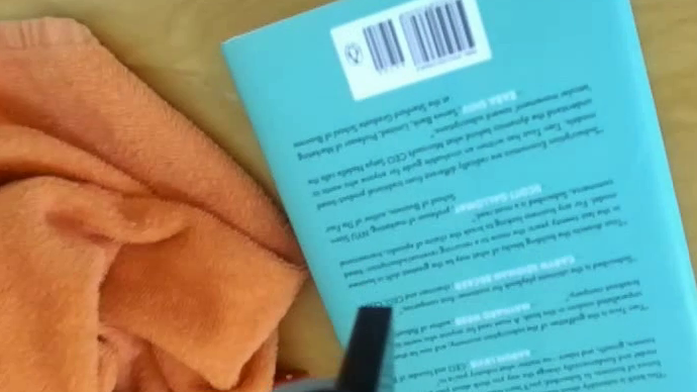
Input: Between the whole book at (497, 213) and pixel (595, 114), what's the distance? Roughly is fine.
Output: 2 inches
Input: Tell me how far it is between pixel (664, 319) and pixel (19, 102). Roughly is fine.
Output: 12 inches
